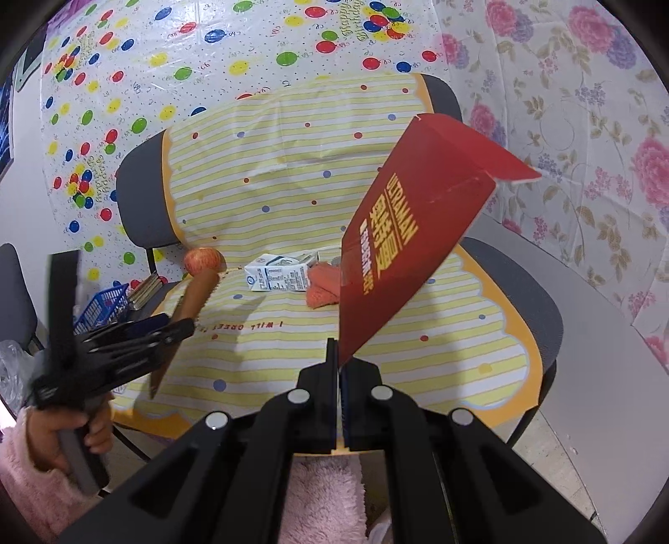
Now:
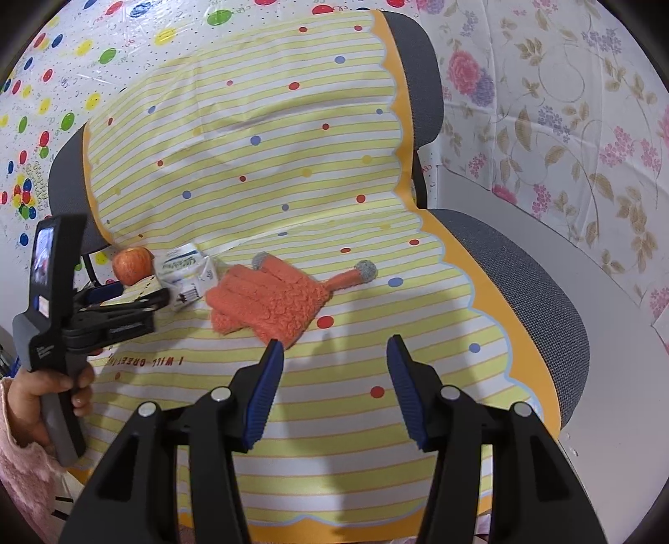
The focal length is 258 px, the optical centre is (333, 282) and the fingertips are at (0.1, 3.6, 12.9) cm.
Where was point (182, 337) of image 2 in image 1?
[278, 309]
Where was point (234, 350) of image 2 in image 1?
[324, 318]
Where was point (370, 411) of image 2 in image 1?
[421, 347]
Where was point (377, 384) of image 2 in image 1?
[424, 334]
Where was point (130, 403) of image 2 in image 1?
[229, 356]
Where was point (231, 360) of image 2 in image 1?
[322, 324]
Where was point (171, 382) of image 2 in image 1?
[272, 337]
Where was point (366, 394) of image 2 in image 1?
[417, 339]
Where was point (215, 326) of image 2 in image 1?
[309, 301]
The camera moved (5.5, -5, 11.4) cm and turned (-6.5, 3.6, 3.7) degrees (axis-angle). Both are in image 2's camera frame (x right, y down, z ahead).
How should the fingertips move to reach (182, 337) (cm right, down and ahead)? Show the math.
Same point in image 1: (278, 309)
Lens distortion: too large to triangulate
Depth ≈ 21.9 cm
Right of the camera ≈ -15.0 cm
Down from the camera ≈ 5.4 cm
From the fingertips = (right, down, depth) - fingertips = (-15.0, 5.4, 21.9) - (0.1, 3.6, 12.9) = (-15.1, 1.8, 9.0) cm
Between the fingers? no
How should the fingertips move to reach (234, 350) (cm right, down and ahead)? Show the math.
Same point in image 1: (324, 318)
Lens distortion: too large to triangulate
Depth ≈ 20.6 cm
Right of the camera ≈ -8.6 cm
Down from the camera ≈ 5.9 cm
From the fingertips = (right, down, depth) - fingertips = (-8.6, 5.9, 20.6) - (0.1, 3.6, 12.9) = (-8.7, 2.3, 7.7) cm
Between the fingers? no
